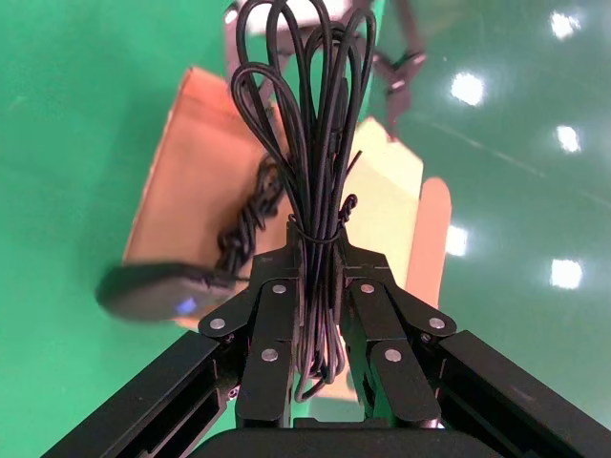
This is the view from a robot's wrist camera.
- Is the point at (30, 190) nearer than 100mm to the camera or not?
- Nope
- What's the distance to the point at (28, 156) from the camera position?
- 362mm
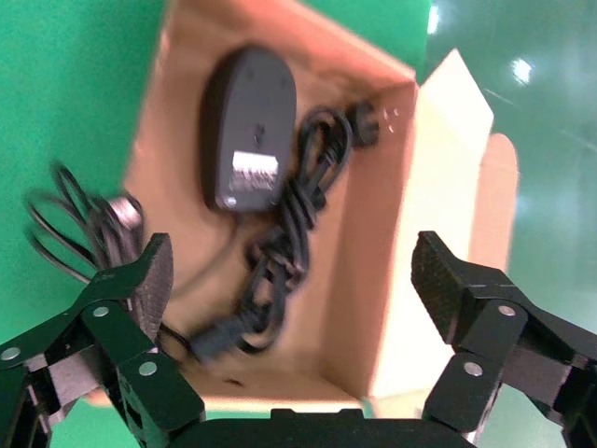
- Is the point at (375, 243) nearer than 100mm to the camera or not?
- Nope
- What's the distance to the point at (305, 114) from the camera position?
- 331mm
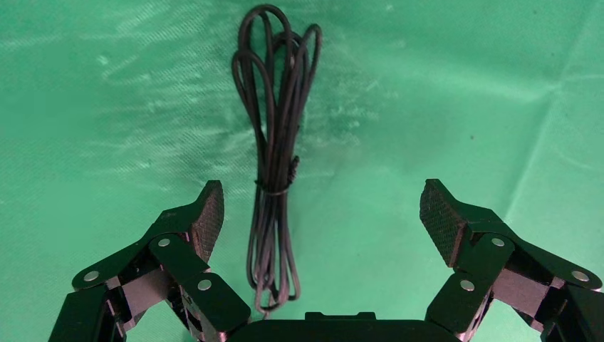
- Is the point at (221, 147) nearer than 69mm to the camera or not?
- Nope
- What's the distance to the point at (112, 162) from the camera position?
- 159mm
